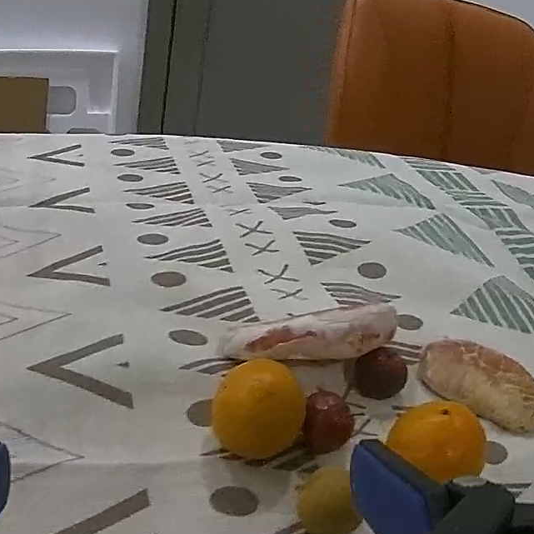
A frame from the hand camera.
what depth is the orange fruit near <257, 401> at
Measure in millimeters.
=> It's about 224 millimeters away.
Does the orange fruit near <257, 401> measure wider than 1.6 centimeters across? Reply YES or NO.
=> YES
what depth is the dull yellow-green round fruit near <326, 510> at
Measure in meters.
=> About 0.201 meters from the camera.
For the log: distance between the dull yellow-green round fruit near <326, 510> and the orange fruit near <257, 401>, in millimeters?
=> It's about 48 millimeters.
